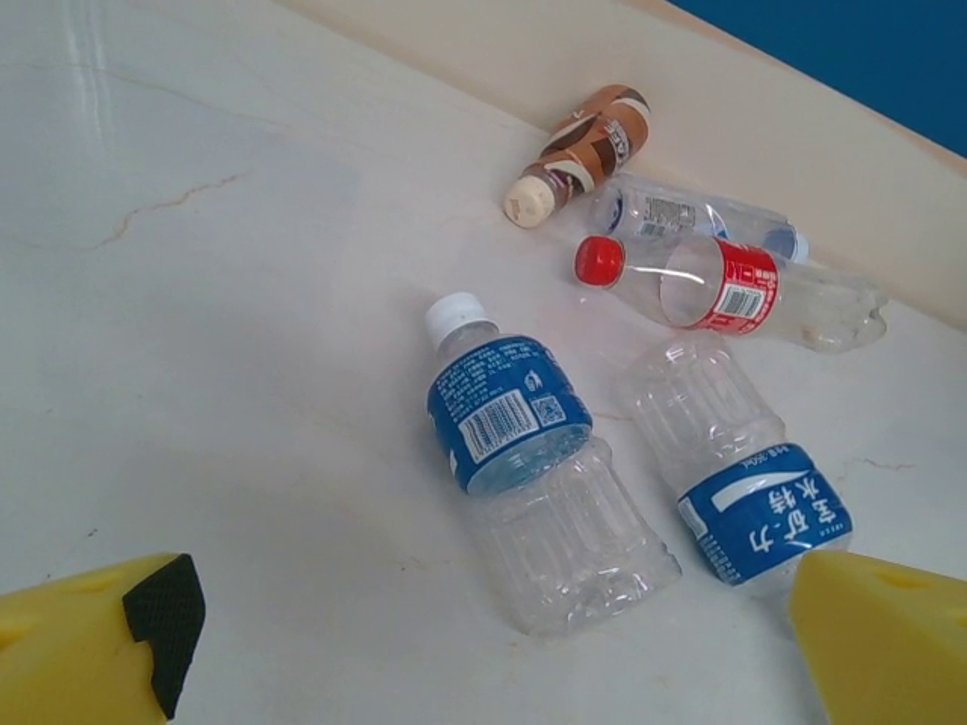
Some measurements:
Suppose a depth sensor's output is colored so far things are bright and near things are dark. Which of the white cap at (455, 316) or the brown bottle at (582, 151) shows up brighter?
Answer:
the brown bottle
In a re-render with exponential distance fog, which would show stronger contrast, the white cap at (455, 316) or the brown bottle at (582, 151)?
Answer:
the white cap
